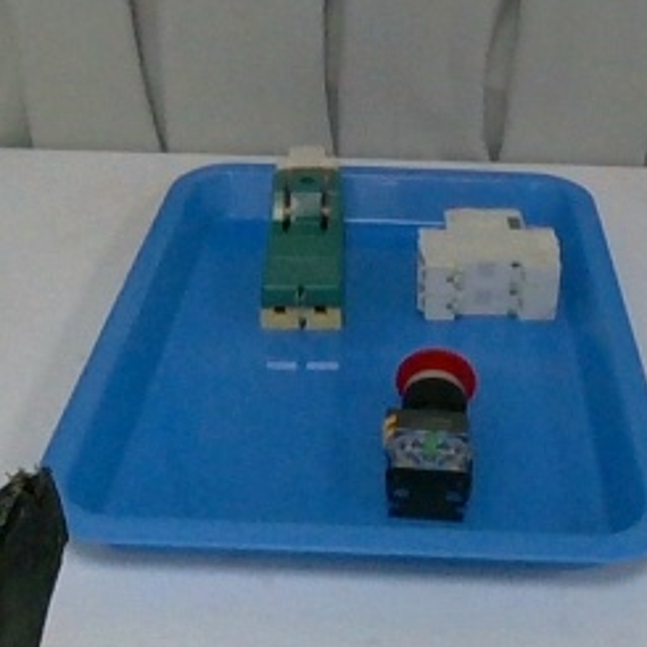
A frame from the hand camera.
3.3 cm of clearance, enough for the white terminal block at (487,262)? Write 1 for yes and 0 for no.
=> 0
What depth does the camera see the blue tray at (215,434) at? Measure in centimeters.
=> 50.4 cm.
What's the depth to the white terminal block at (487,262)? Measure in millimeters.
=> 575 mm.
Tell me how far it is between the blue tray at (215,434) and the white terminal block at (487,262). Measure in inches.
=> 6.9 in.
